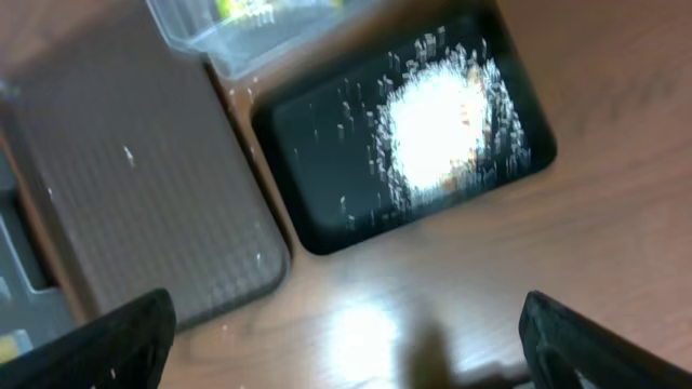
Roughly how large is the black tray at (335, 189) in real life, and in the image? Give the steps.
Actual span ≈ 29.3 cm
Opposite edges: (277, 182), (527, 78)
Apparent span = √((527 − 277)² + (182 − 78)²) = 271 px
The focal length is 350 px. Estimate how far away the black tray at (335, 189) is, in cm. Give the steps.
Distance = focal length × actual span / apparent span = 350 × 29.3 / 271 = 37.8 cm
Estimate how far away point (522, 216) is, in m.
0.371
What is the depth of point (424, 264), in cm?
39.3
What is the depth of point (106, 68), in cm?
44.8
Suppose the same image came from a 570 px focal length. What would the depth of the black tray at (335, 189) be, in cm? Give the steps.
Distance = focal length × actual span / apparent span = 570 × 29.3 / 271 = 61.6 cm
